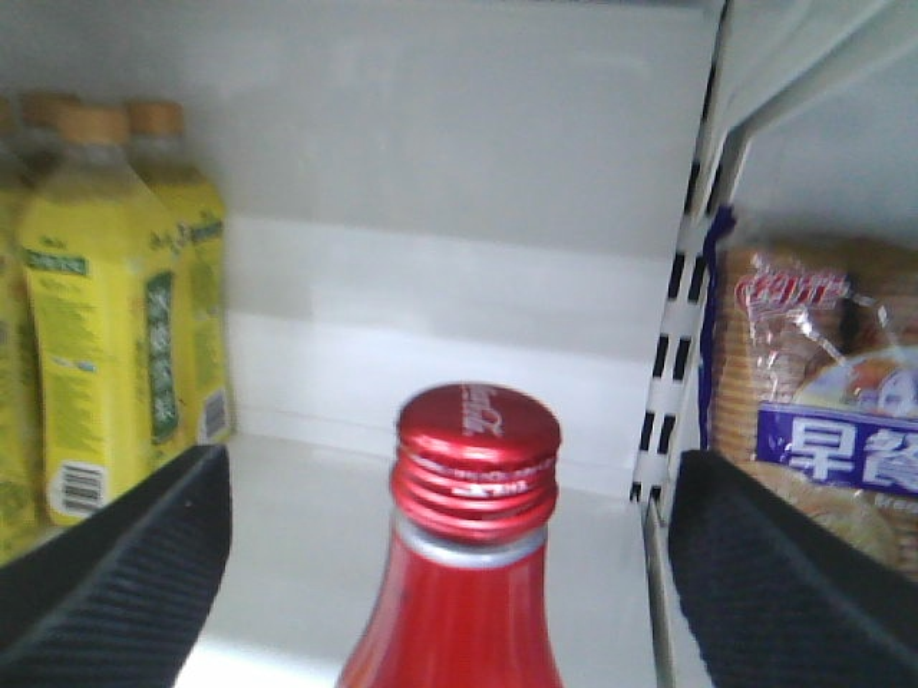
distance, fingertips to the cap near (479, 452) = 21 millimetres.
